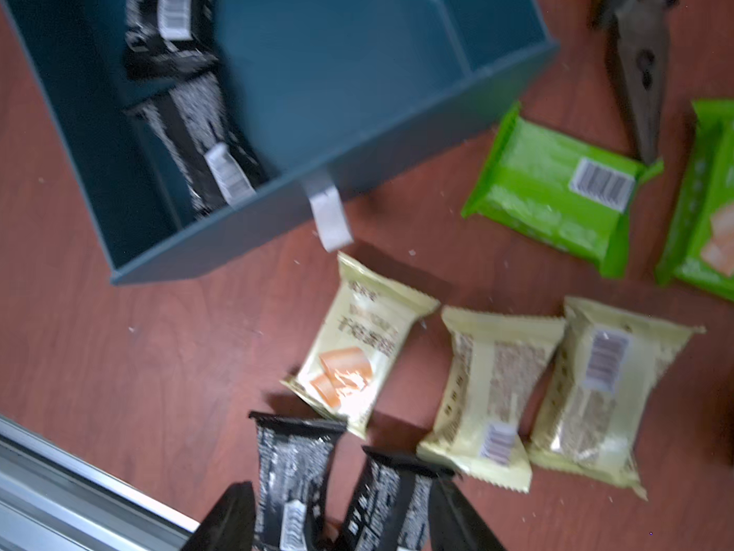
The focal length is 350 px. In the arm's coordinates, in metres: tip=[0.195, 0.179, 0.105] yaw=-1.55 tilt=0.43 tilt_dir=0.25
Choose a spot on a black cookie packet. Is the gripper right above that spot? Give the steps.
Black cookie packet: pixel (170, 23)
Going straight down, the gripper lands at: (368, 402)
Gap right in the image: about -0.104 m
Gap up in the image: about 0.181 m
Image right, in the arm's axes = (cos(yaw), sin(yaw)) = (cos(-1.55), sin(-1.55)) = (0.021, -1.000)
Image up, in the arm's axes = (-sin(yaw), cos(yaw)) = (1.000, 0.021)
Move = gap right * image right + gap up * image up = -0.104 * (0.021, -1.000) + 0.181 * (1.000, 0.021) = (0.179, 0.108) m
New position = tip + move = (0.195, 0.179) + (0.179, 0.108) = (0.374, 0.287) m
Distance to move = sqrt(0.179^2 + 0.108^2) = 0.209 m
Lined up (within 0.02 m)? 0.209 >= 0.02, so no
